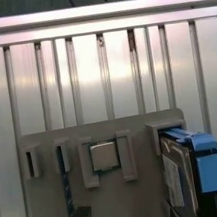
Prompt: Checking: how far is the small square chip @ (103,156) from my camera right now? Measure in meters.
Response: approx. 0.357 meters

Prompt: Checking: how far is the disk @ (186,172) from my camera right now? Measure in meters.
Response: approx. 0.235 meters

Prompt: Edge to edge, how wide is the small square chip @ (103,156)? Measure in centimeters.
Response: approx. 3.1 centimeters

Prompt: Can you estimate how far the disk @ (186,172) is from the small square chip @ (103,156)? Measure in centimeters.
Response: approx. 14.0 centimeters

